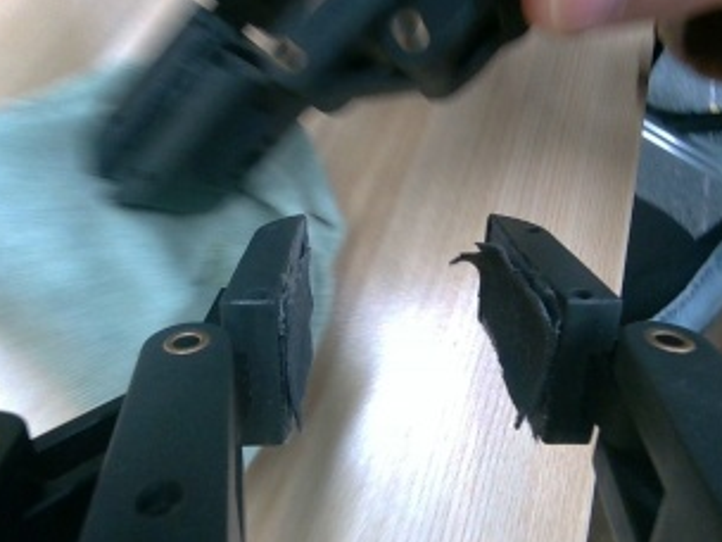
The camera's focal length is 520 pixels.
distance from the cloth at x=1, y=231 to pixel x=119, y=184 is roughly 2.3 cm
In this image, the depth of the cloth at x=1, y=231 is roughly 9.6 cm.
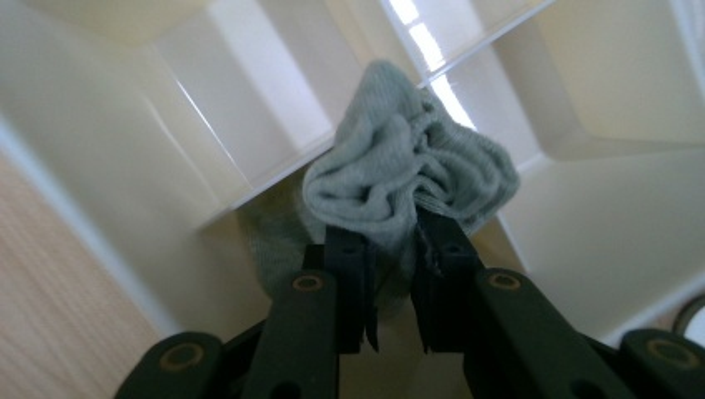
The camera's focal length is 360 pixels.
distance from pixel x=152, y=97 to pixel x=301, y=24 is roughly 5.8 cm
In this image, the depth of pixel x=301, y=24 is roughly 12.4 cm.
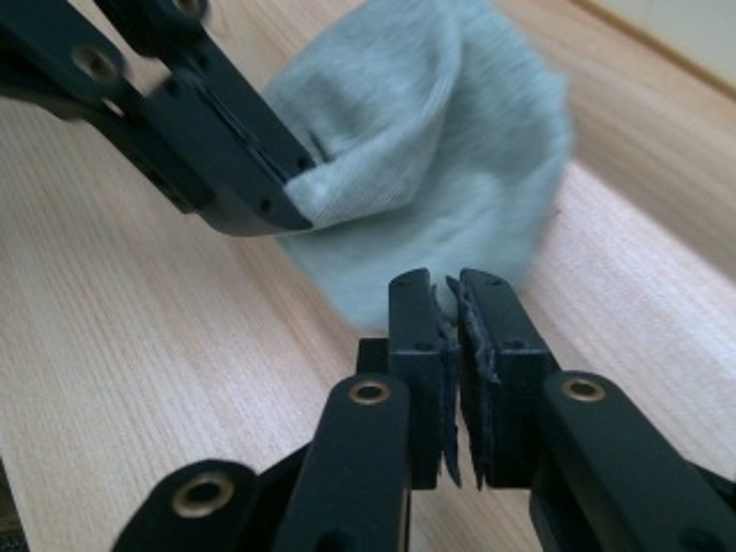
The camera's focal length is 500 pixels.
distance from pixel x=612, y=270 to pixel x=509, y=49 is roughly 5.9 cm
In this image, the depth of pixel x=640, y=316 is roughly 11.6 cm.
